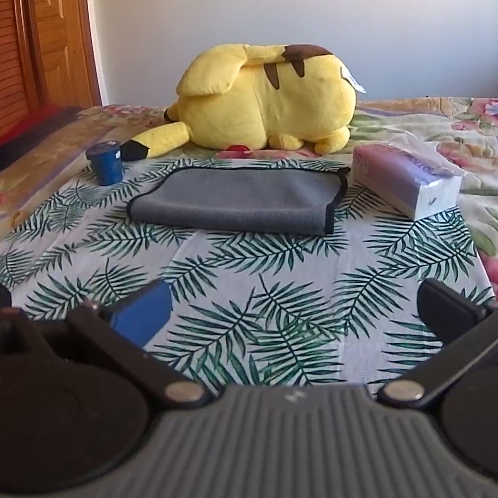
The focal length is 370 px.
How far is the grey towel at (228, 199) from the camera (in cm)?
52.1
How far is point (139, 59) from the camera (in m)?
1.804
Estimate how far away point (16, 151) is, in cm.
71.8
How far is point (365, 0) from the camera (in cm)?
150.9
